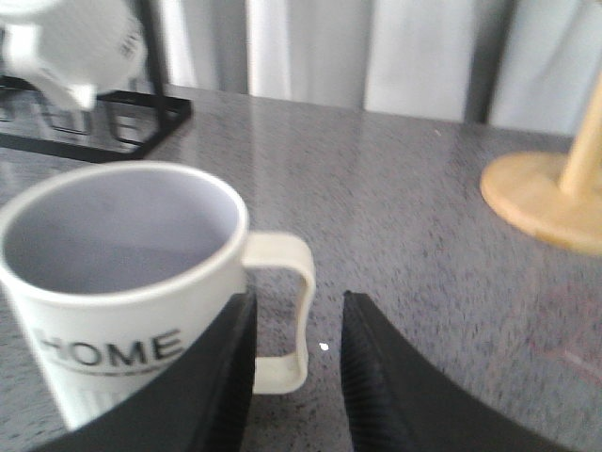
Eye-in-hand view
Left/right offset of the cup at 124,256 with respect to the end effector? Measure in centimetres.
left 7.9

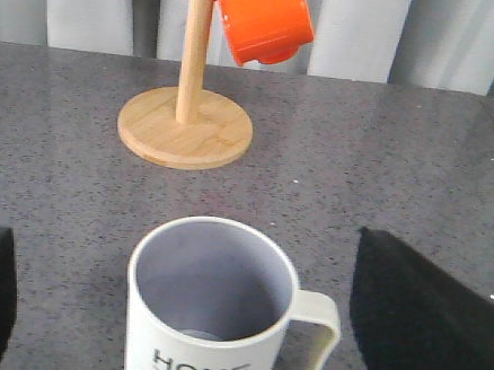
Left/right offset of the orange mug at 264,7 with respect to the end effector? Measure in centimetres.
right 5.8

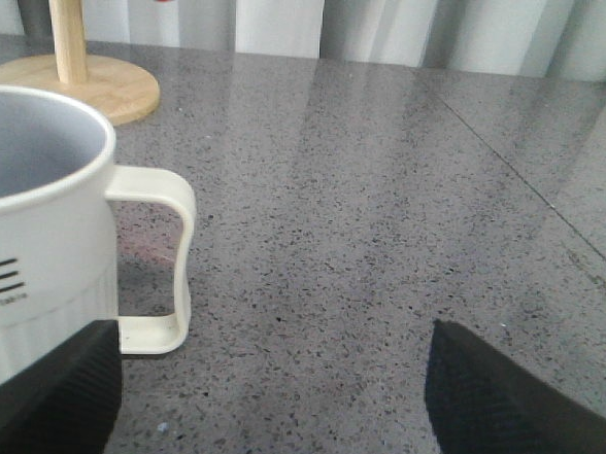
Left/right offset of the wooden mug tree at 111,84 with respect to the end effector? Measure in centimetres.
left 13.5

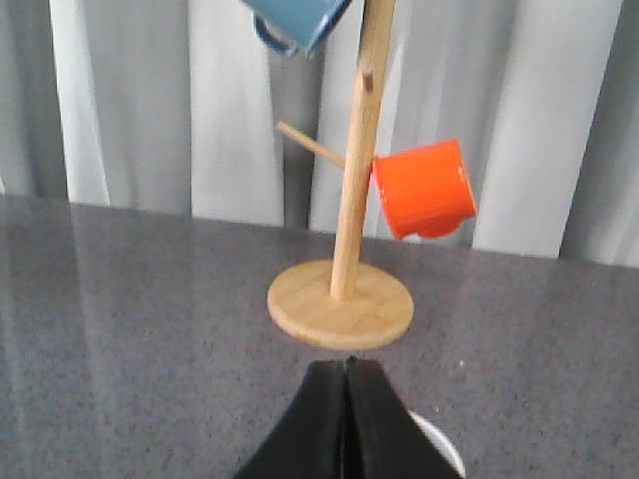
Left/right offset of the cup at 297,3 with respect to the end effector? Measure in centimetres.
left 3.5

